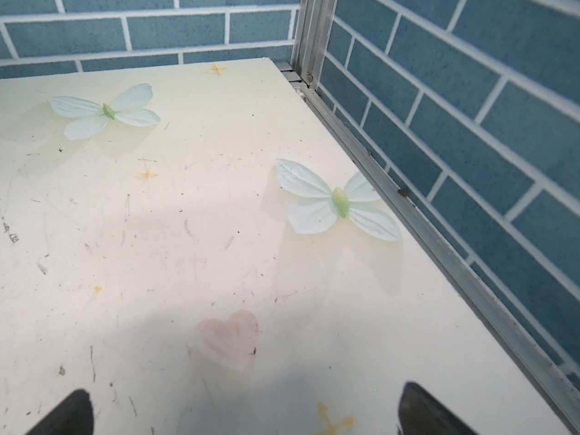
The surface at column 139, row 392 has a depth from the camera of 14 centimeters.
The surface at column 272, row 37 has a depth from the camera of 43 centimeters.
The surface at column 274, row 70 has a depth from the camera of 40 centimeters.
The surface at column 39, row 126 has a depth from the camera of 25 centimeters.
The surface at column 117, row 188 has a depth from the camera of 22 centimeters.
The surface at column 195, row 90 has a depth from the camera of 34 centimeters.
